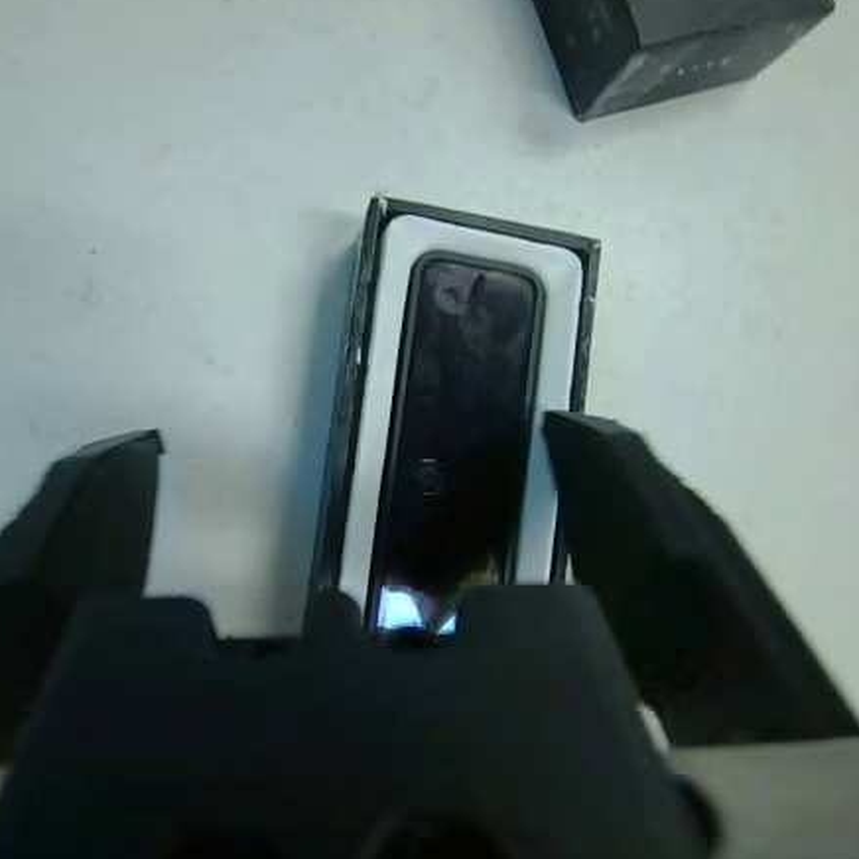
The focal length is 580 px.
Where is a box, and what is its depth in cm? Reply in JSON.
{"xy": [647, 28], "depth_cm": 11.9}
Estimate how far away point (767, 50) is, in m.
0.136
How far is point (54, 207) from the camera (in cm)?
12.6
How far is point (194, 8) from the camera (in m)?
0.132
